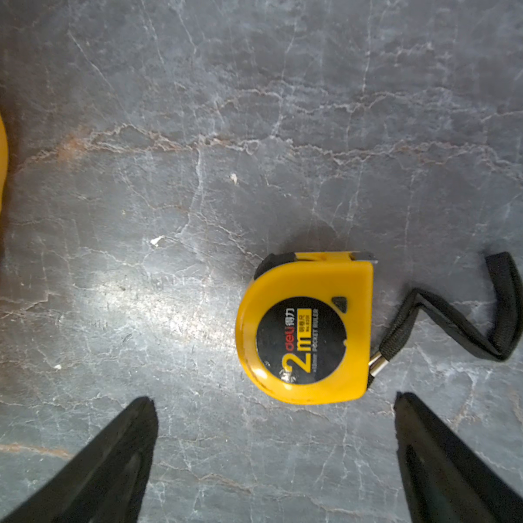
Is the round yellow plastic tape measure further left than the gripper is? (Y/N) N
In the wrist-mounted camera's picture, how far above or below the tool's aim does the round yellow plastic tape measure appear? up: 0.5 inches
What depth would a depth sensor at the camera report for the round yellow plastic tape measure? ~4.5 inches
